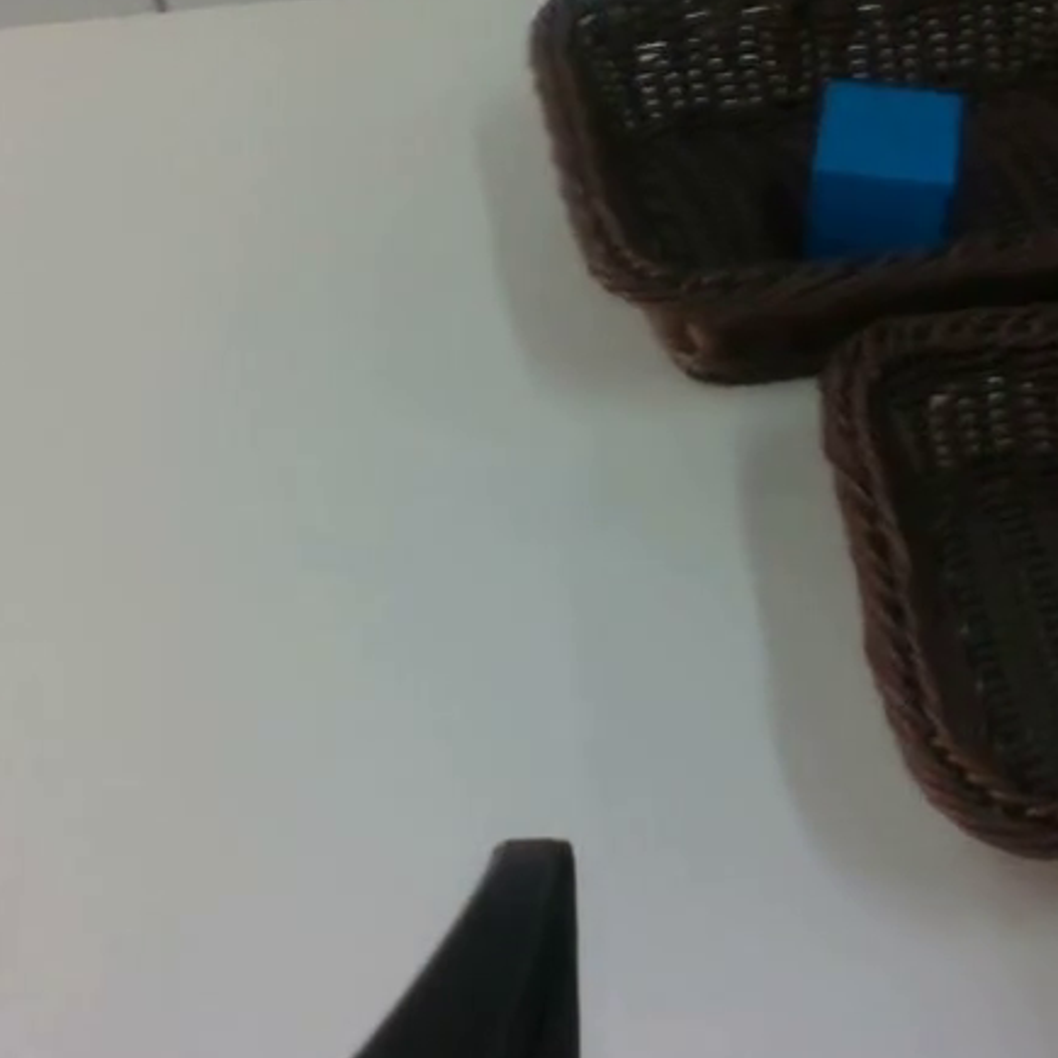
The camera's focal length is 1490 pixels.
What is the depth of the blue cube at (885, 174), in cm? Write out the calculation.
Physical size ≈ 5.0 cm
Edge pixels: (812, 166), (955, 182)
Size in pixels = sqrt((955 - 812)^2 + (182 - 166)^2) = 144 px
Depth = focal length * physical size / size in pixels = 1490 * 5.0 / 144 = 51.7 cm
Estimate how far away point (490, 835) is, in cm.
43.5
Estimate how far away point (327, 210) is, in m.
0.62
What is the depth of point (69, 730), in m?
0.46
